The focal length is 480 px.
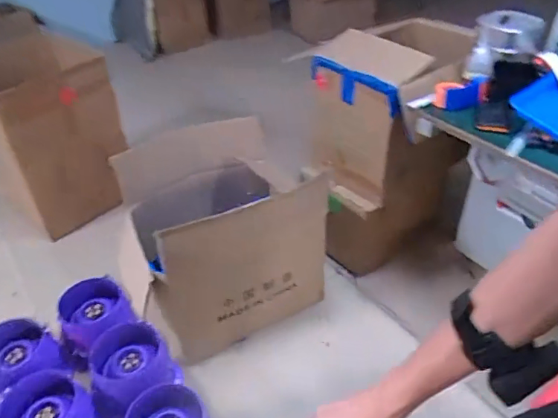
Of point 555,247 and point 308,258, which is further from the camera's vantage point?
point 308,258

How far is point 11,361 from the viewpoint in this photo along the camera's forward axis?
2.559 ft

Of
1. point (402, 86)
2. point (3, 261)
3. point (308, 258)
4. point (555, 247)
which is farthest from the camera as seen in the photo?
point (3, 261)

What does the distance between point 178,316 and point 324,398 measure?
1.655 ft

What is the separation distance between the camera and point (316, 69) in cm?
141.3

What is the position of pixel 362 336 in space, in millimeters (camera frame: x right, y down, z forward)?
(265, 405, 1507)

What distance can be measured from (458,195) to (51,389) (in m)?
1.44

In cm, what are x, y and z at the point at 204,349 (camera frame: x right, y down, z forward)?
(-22.3, 42.5, 143.1)

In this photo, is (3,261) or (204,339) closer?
(204,339)

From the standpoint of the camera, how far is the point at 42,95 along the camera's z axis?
5.976 ft

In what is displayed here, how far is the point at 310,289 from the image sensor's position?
1.54 metres

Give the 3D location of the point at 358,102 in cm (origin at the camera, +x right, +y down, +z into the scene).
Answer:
(24.4, -32.9, 146.3)

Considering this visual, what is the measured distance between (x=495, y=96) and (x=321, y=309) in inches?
32.73

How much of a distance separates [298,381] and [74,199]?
1.12 m

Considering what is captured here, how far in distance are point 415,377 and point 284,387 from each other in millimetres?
1038

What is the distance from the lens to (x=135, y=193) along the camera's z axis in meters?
1.55

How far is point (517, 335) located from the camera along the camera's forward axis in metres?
0.39

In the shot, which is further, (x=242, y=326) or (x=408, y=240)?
(x=408, y=240)

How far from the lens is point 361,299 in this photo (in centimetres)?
160.1

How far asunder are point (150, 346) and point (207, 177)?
850mm

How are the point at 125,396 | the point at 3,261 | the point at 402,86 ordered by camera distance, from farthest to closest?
1. the point at 3,261
2. the point at 402,86
3. the point at 125,396

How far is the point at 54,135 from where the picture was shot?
71.24 inches

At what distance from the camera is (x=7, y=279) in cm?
178.4
